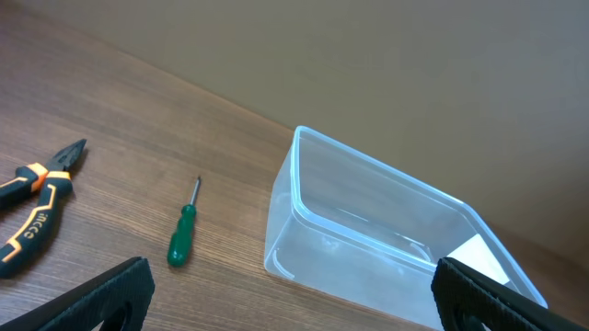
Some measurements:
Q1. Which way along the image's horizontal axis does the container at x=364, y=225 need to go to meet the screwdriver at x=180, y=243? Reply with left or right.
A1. left

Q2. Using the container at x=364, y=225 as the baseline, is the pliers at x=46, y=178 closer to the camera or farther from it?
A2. closer

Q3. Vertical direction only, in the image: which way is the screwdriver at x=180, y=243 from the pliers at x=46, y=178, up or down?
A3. down

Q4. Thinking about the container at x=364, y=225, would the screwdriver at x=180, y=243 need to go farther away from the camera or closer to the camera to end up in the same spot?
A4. farther

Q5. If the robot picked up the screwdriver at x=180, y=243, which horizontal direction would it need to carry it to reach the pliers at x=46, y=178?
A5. left

